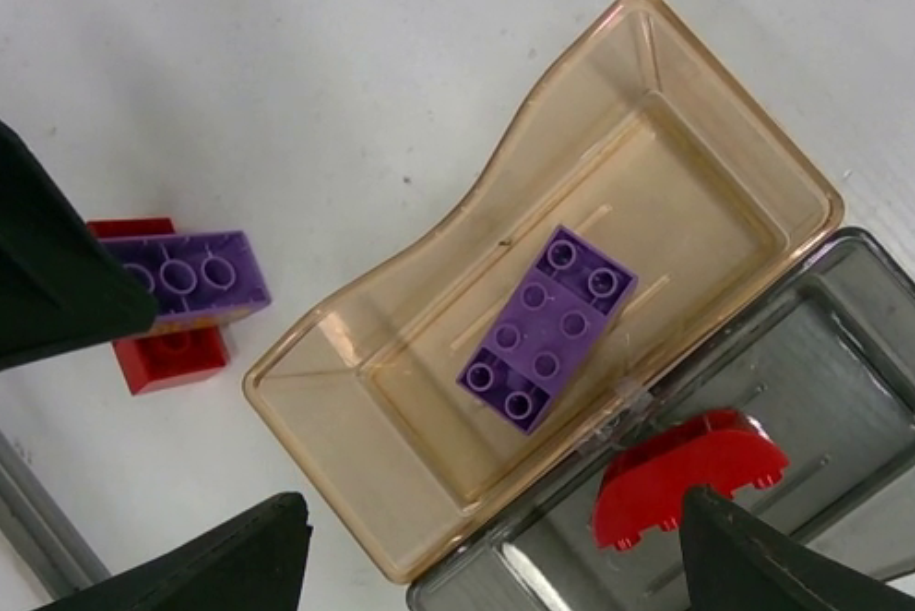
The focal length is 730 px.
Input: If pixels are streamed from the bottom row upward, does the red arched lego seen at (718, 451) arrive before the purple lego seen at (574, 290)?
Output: yes
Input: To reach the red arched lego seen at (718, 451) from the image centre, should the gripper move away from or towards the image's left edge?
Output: away from
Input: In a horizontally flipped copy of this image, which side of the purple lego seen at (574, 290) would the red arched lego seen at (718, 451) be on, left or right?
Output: left
